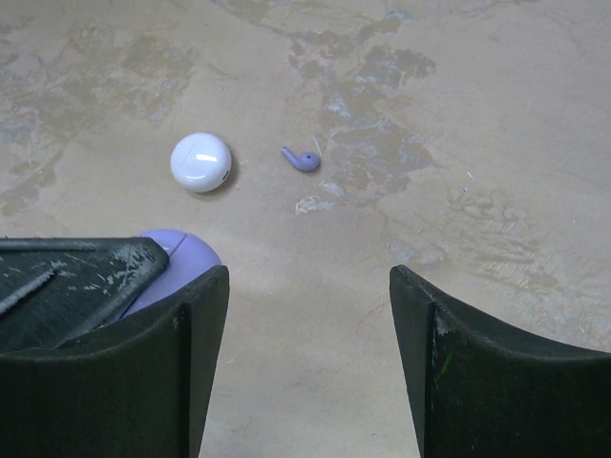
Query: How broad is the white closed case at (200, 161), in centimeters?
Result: Approximately 4.9 centimeters.
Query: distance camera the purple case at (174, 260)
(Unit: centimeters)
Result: 14.4 centimeters from the camera.
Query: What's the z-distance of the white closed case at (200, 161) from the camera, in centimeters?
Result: The camera is 29.7 centimeters from the white closed case at (200, 161).
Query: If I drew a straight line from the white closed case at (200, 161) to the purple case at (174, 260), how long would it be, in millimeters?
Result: Roughly 171 millimeters in a straight line.
